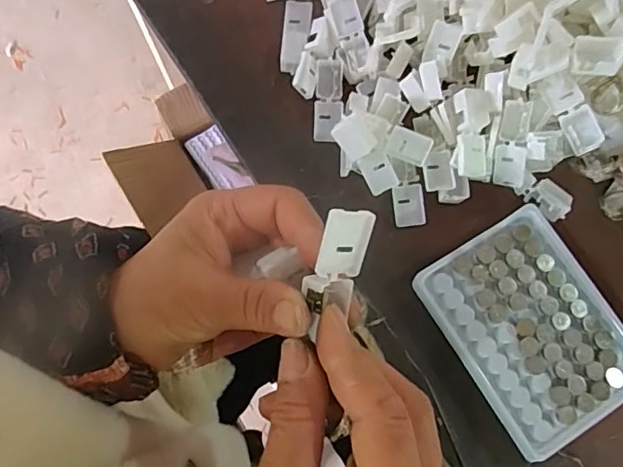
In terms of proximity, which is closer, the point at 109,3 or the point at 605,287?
the point at 605,287

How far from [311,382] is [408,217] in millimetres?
177

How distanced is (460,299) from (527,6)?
18.0 centimetres

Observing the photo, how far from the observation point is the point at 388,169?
0.342 m

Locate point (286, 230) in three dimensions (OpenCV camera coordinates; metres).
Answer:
(-0.010, -0.001, 0.224)

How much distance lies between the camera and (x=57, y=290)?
0.798 ft

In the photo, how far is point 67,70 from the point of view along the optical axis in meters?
1.174

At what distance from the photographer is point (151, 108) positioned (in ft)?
3.823

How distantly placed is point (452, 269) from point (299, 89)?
6.23 inches

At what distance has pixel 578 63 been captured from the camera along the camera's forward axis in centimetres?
29.7

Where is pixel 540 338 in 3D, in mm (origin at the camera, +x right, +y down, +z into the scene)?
(140, 64, 318)

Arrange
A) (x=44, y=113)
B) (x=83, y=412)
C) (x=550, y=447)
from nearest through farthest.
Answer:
(x=83, y=412) < (x=550, y=447) < (x=44, y=113)

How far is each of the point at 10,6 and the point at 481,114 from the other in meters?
1.243

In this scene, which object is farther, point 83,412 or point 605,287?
point 605,287

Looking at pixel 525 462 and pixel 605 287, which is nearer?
pixel 525 462

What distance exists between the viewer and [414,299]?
340 millimetres

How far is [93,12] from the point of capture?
1.209 meters

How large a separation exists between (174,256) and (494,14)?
0.249 metres

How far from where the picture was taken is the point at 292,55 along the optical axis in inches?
14.46

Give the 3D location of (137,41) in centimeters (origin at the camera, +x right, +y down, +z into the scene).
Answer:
(-38.2, -42.3, 117.5)

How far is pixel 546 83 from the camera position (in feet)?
1.084

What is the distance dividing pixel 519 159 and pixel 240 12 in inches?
8.75

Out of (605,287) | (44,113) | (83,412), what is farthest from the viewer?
(44,113)
